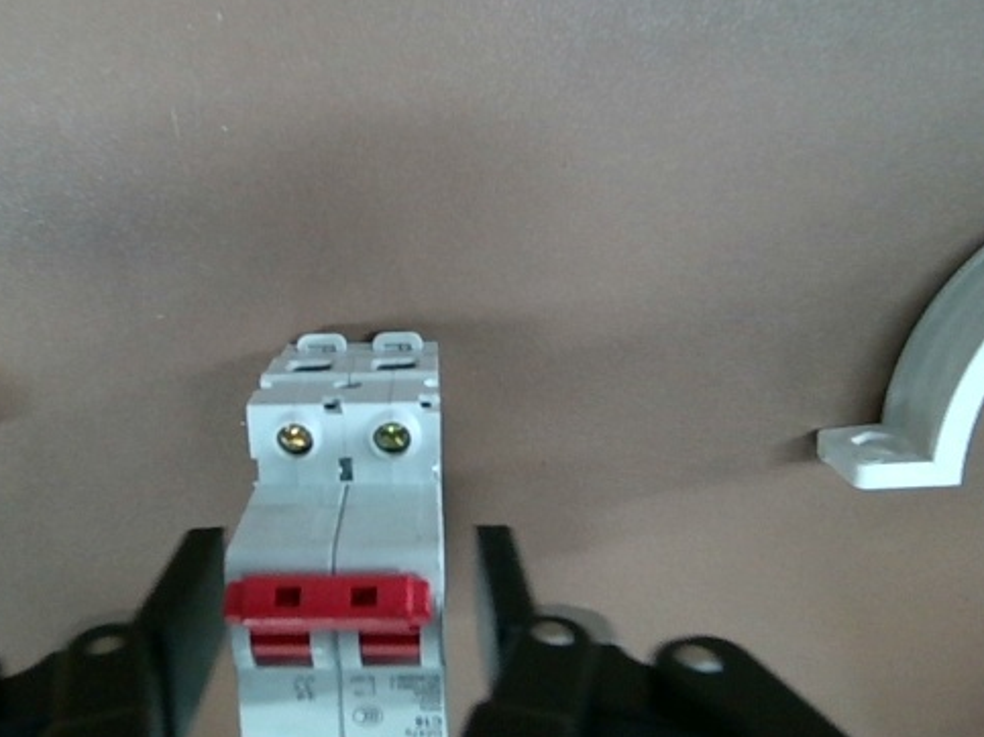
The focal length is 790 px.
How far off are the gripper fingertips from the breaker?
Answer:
Approximately 4 centimeters
